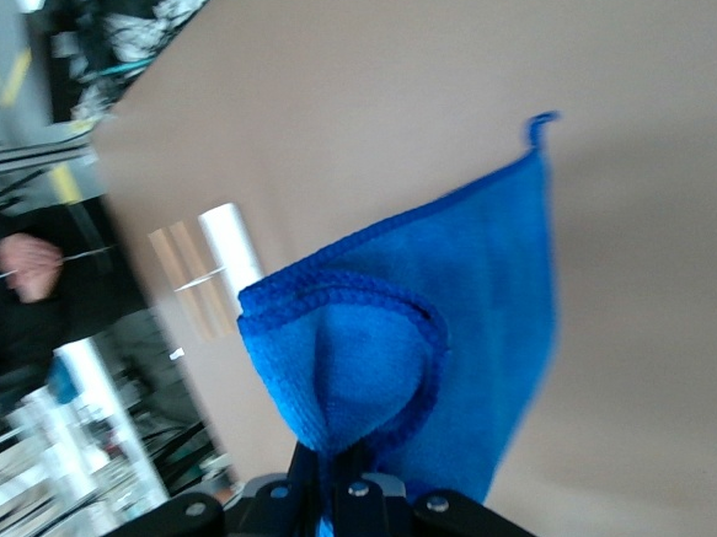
Question: closer to camera: point 482,160 or point 617,16?
Answer: Point 617,16

Question: What's the depth to point 183,207?
Answer: 1.101 m

Question: Estimate the camera's range to point 335,439.
Answer: 0.150 m

Question: Which of point 139,27 and point 165,184 is the camera farther from?
Answer: Point 165,184

Question: At what distance from the camera does point 235,307 appear?
Answer: 1.077 m

Question: From point 183,207, how far is point 482,160?
Answer: 0.760 m

Question: Distance of point 165,184 relative to point 235,307?
Answer: 0.338 m

